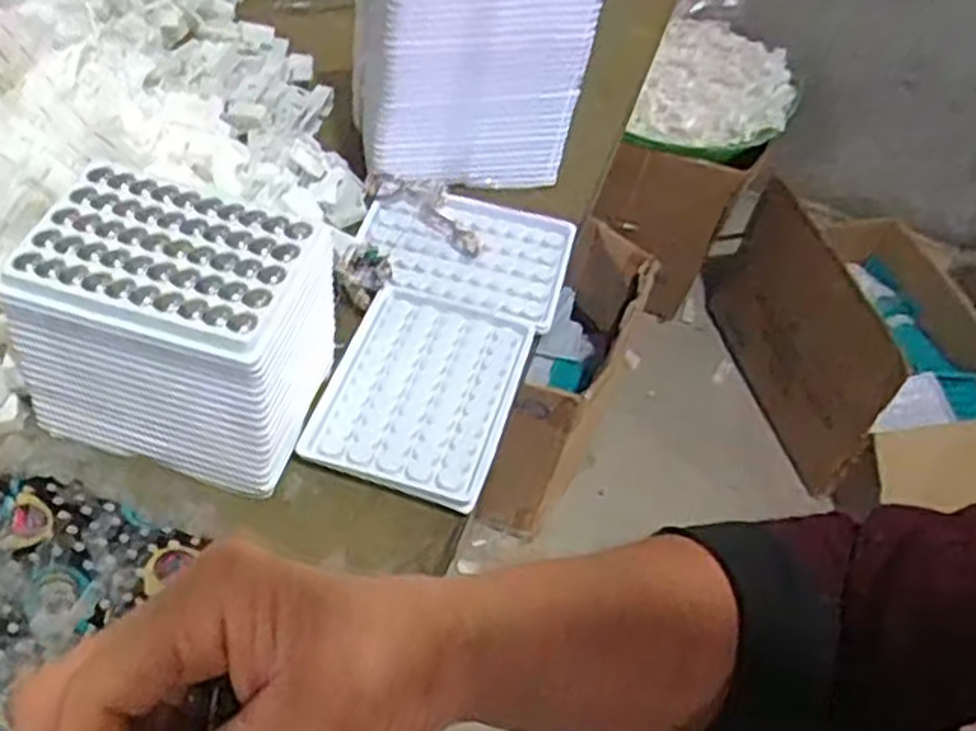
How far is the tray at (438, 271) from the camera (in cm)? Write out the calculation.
Opposite edges: (361, 224), (563, 283)
Actual size ≈ 13.3 cm
Size in the image = √((563 − 361)² + (283 − 224)²) = 210 px
Focal length ≈ 910 px
Distance from the camera = focal length × actual size ÷ size in the image = 910 × 13.3 ÷ 210 = 57.6 cm
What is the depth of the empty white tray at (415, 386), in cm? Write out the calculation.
Opposite edges: (446, 304), (383, 487)
Actual size ≈ 10.5 cm
Size in the image = √((446 − 383)² + (487 − 304)²) = 194 px
Distance from the camera = focal length × actual size ÷ size in the image = 910 × 10.5 ÷ 194 = 49.3 cm
